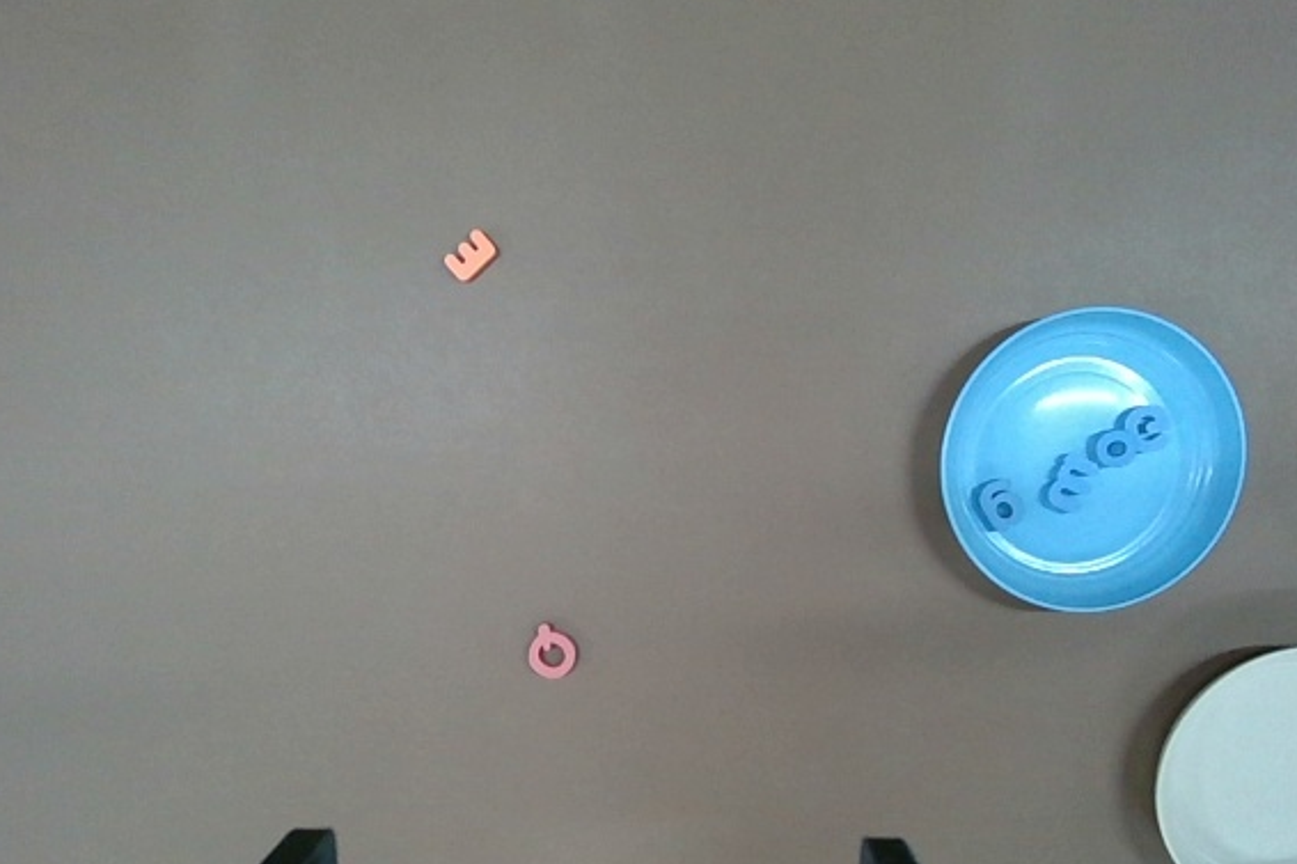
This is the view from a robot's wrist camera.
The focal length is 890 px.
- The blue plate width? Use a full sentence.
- The blue plate is approximately 19.5 centimetres in width.
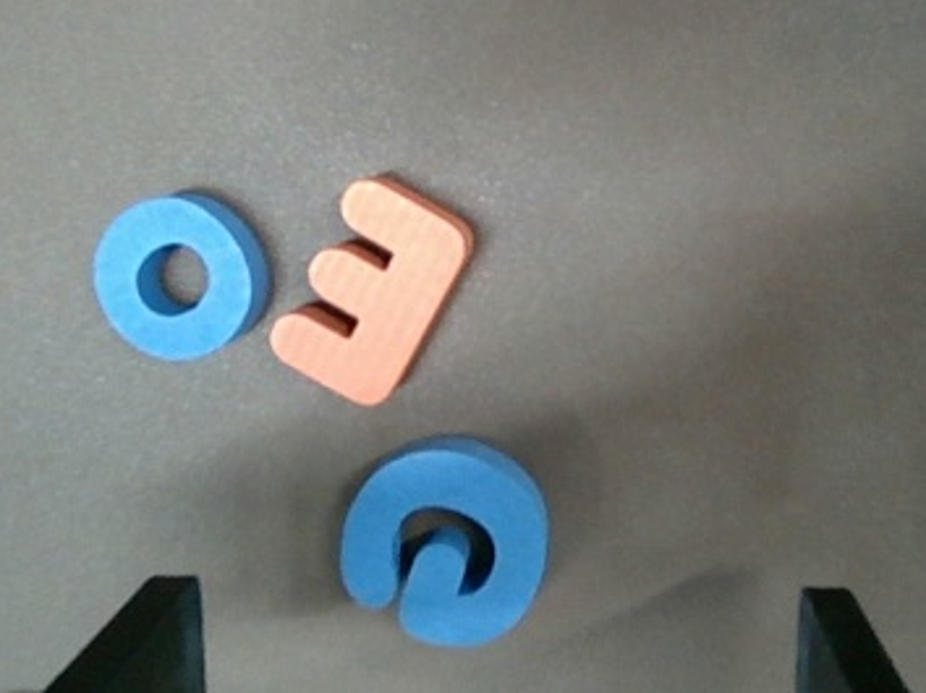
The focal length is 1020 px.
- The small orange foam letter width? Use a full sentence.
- The small orange foam letter is approximately 2.0 centimetres in width.
